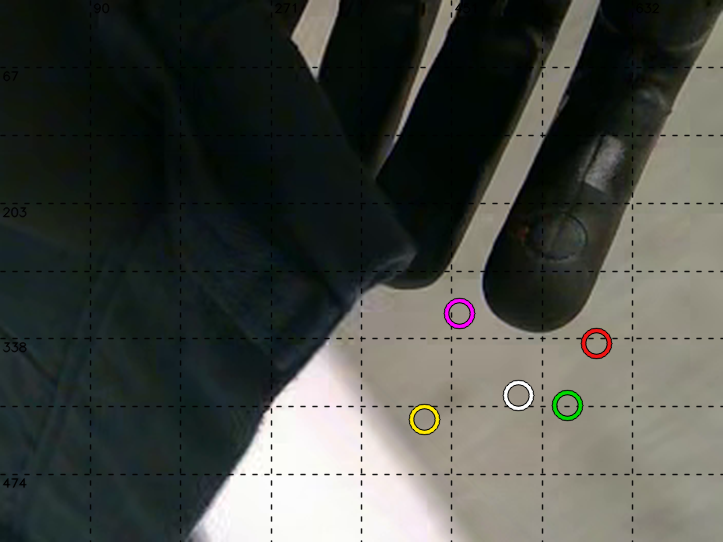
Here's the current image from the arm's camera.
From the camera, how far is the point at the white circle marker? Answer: around 0.727 metres
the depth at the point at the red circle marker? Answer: around 0.699 metres
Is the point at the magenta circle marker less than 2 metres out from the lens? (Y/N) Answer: Y
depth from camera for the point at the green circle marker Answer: around 0.710 metres
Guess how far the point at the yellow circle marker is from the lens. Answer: around 0.767 metres
